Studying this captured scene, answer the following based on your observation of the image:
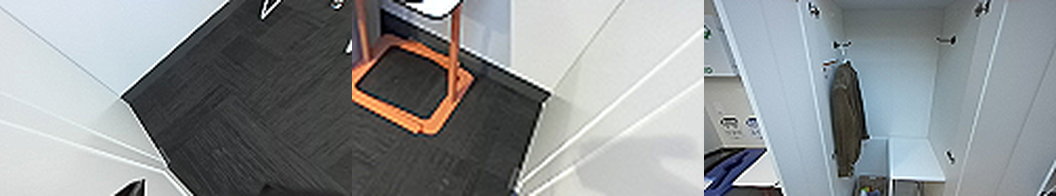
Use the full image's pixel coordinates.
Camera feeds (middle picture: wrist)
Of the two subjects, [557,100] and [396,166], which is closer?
[396,166]

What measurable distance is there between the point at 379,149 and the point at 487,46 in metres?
0.659

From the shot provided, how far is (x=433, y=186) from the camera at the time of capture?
0.961 m

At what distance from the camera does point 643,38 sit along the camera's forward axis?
0.671 meters

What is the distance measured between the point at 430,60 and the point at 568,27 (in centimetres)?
69.8

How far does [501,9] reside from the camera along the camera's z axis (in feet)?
3.546

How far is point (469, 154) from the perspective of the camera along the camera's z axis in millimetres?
1102

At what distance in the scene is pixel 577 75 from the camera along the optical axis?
1.051m

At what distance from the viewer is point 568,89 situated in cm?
106.8

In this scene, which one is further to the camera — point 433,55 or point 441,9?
point 433,55

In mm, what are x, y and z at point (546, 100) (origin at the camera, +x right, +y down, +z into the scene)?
(94, 17, 1360)

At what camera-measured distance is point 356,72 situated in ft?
3.493

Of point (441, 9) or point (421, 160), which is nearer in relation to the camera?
point (441, 9)

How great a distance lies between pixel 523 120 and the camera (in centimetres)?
131.9

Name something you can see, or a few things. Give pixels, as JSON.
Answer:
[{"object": "white panelled door", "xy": [651, 120]}]

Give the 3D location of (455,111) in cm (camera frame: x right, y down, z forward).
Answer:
(-34.8, 6.8, 119.4)

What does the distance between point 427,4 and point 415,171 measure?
2.178 ft

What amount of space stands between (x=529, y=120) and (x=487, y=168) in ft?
1.184
